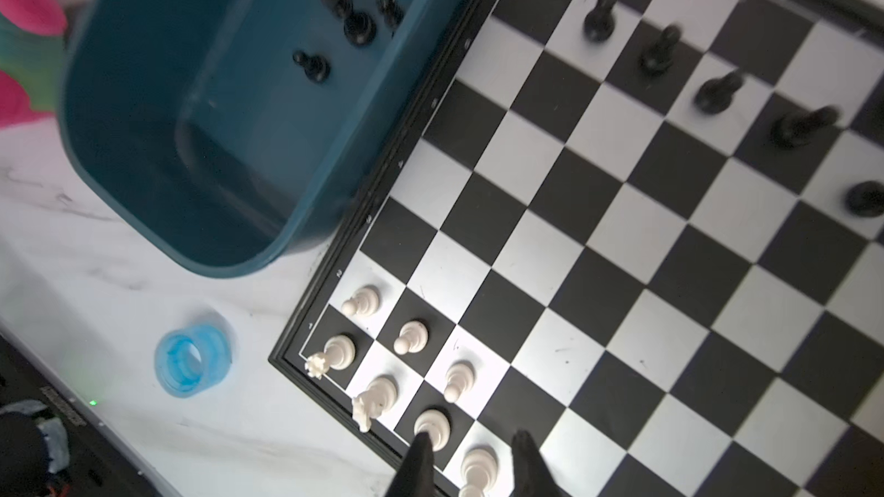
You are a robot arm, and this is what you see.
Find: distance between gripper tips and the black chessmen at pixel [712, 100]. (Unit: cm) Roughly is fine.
19 cm.
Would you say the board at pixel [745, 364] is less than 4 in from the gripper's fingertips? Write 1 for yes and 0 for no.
0
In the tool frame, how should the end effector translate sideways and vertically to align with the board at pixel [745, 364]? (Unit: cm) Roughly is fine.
14 cm to the right, 4 cm down.
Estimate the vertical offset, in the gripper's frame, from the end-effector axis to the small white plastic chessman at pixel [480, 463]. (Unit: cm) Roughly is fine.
10 cm down.
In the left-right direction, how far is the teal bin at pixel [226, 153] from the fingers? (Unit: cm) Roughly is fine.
16 cm to the left.
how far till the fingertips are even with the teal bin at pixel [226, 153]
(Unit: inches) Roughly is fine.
8 in.
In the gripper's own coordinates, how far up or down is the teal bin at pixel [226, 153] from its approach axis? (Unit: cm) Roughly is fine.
2 cm up.
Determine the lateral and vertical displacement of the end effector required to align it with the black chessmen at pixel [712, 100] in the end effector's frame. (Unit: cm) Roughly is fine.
12 cm to the right, 6 cm up.
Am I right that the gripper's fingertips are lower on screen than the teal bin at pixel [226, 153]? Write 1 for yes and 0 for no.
1.
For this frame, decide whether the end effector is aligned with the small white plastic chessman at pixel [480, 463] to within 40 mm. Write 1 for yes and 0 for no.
0
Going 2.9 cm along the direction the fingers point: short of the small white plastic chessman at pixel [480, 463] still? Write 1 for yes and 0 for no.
1
